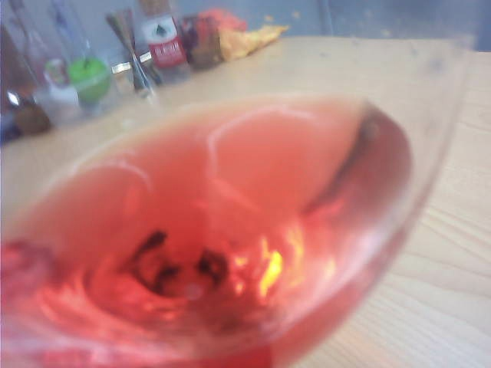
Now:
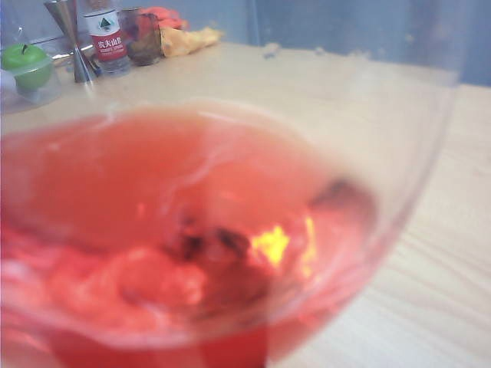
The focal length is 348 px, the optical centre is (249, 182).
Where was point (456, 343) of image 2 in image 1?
out of view
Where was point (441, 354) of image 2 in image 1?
out of view
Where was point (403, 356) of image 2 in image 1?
out of view
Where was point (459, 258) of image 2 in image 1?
out of view
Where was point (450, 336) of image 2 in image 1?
out of view
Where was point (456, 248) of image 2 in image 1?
out of view
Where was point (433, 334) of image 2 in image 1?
out of view
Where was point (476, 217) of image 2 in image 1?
out of view
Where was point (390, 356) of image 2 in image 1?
out of view
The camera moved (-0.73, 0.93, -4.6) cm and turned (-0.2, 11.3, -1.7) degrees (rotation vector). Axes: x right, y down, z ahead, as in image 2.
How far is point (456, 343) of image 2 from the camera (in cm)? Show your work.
In image 1: out of view, so can't triangulate
Depth ≈ 19.3 cm
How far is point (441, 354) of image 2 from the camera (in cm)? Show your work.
In image 1: out of view, so can't triangulate
Depth ≈ 18.9 cm
